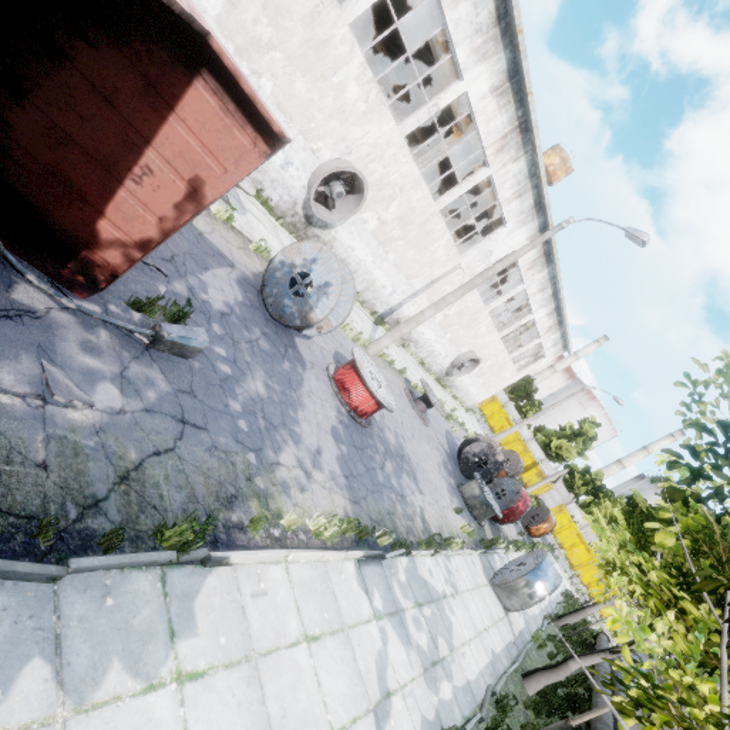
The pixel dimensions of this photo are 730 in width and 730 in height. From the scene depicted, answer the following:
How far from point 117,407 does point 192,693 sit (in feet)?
9.68

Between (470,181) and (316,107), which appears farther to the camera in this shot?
(470,181)

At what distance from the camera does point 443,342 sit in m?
28.8

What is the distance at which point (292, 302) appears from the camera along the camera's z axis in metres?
10.7

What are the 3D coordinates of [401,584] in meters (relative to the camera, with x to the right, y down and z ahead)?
(0.75, 4.33, 8.83)

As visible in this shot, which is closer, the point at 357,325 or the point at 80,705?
the point at 80,705

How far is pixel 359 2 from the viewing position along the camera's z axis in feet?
41.5

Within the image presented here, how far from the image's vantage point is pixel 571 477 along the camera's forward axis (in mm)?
55910

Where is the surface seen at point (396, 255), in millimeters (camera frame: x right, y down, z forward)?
(1495, -4987, 20961)

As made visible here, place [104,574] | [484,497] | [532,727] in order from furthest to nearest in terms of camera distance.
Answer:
1. [484,497]
2. [532,727]
3. [104,574]

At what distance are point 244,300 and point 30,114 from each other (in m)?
5.61

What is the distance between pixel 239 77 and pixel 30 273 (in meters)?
2.94

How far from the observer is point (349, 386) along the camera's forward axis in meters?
12.0

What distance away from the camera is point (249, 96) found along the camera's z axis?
4607 millimetres

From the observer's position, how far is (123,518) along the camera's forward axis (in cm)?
442

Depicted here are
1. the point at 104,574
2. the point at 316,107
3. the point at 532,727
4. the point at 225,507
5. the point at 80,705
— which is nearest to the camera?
the point at 80,705

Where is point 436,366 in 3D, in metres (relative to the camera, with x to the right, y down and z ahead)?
(4.96, 0.14, 31.02)

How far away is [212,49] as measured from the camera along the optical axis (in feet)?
15.0

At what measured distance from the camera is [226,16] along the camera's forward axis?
11910mm

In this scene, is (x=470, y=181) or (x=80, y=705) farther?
(x=470, y=181)

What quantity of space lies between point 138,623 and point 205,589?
860 mm

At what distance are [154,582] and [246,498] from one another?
6.40 feet

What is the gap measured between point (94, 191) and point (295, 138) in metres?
11.3
